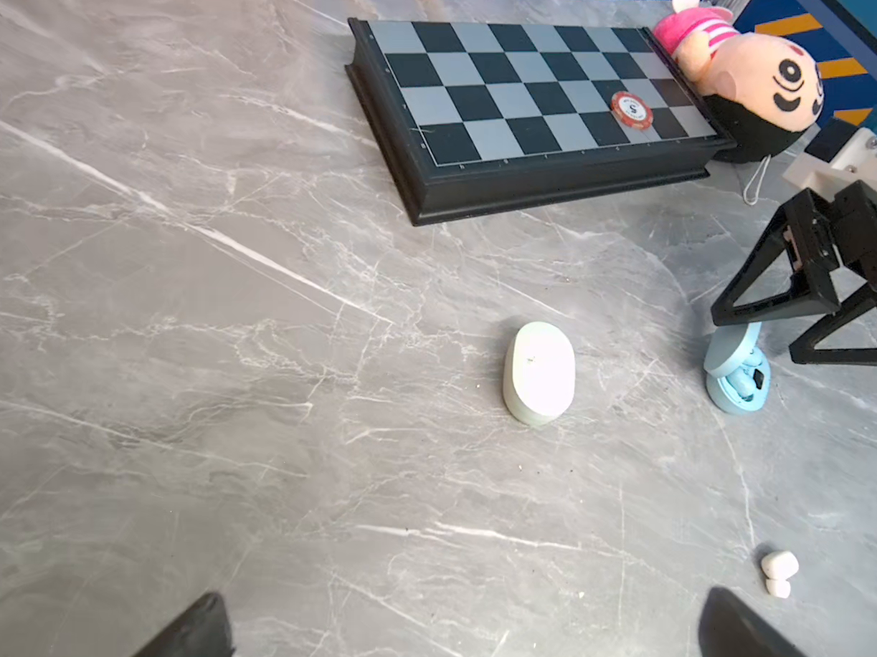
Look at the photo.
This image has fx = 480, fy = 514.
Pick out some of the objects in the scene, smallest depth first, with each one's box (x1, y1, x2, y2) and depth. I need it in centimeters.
- white round object: [503, 322, 575, 426], 28.4 cm
- small white plastic piece: [761, 550, 800, 581], 29.0 cm
- black checkered board: [369, 21, 716, 166], 36.7 cm
- red round game piece: [610, 92, 653, 130], 41.1 cm

